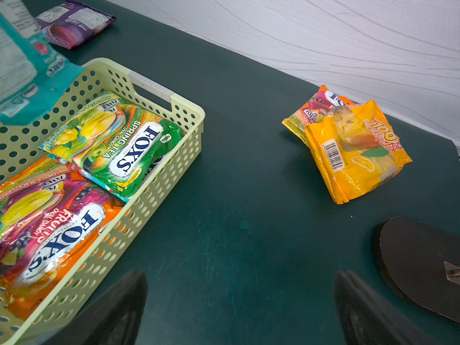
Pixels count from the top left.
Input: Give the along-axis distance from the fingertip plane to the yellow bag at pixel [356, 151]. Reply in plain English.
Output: Something like 9.7 in.
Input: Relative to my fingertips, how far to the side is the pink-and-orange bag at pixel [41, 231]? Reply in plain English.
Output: Best guess: 9.4 in to the left.
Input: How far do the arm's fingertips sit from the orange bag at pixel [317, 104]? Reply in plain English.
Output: The fingertips are 16.1 in from the orange bag at pixel [317, 104].
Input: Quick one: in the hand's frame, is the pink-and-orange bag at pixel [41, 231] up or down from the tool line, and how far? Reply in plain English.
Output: The up/down offset of the pink-and-orange bag at pixel [41, 231] from the tool axis, in the end effector's frame, is 3.1 in down.
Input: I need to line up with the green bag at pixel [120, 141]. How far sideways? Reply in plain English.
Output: About 7.0 in to the left.
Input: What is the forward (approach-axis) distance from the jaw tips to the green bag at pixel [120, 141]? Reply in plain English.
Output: Something like 8.7 in.
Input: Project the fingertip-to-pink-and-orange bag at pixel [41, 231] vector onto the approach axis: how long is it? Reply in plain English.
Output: Still 4.6 in.
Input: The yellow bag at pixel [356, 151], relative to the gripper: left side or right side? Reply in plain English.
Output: Looks like right.
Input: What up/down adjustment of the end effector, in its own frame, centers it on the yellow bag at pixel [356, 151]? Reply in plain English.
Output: The gripper's vertical error to the yellow bag at pixel [356, 151], expressed in its own frame, is 1.3 in down.
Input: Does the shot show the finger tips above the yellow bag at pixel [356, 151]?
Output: No.
